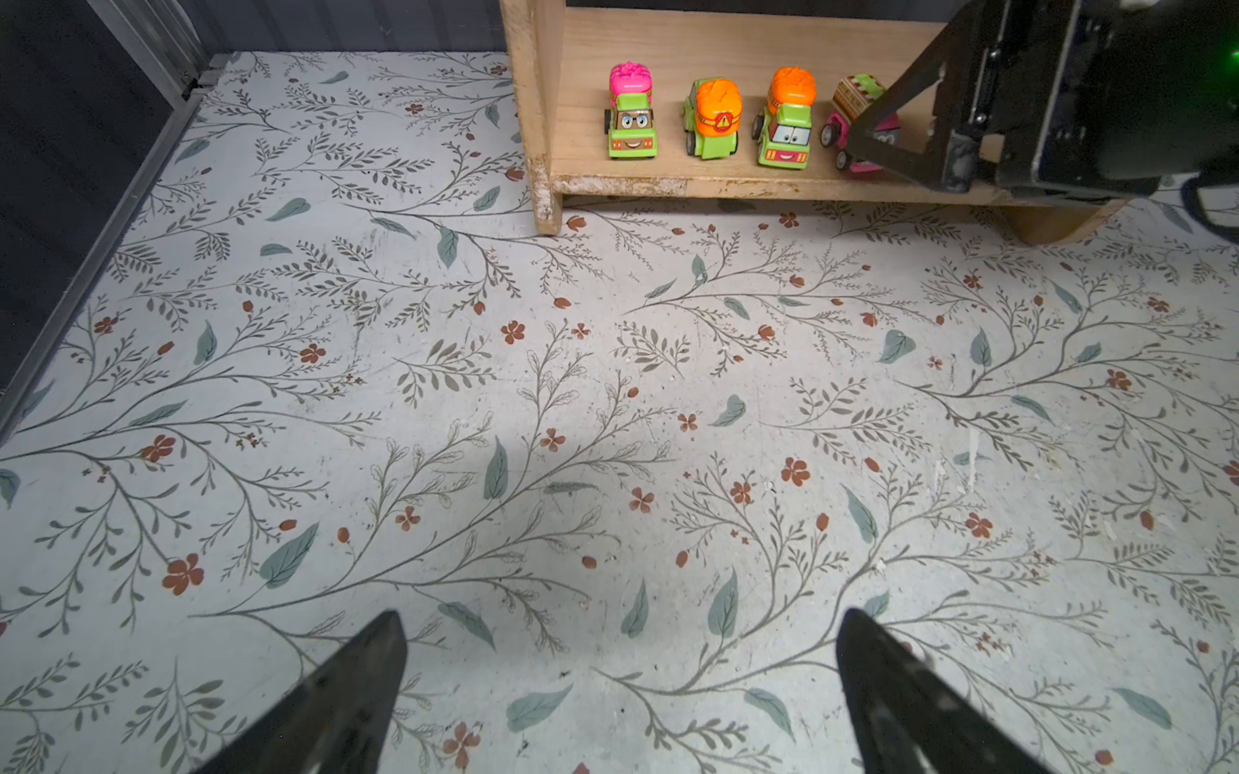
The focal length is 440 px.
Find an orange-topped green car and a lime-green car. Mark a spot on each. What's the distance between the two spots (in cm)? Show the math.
Orange-topped green car: at (712, 106), depth ≈ 24.9 cm
Lime-green car: at (630, 122), depth ≈ 25.7 cm
Difference across the image ≈ 4.7 cm
Depth difference = 25.7 - 24.9 = 0.8 cm
Distance = √(difference across the image² + depth difference²) = √(4.7² + 0.8²) = 4.8 cm
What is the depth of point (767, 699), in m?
0.207
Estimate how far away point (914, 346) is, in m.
0.303
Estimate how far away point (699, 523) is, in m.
0.243
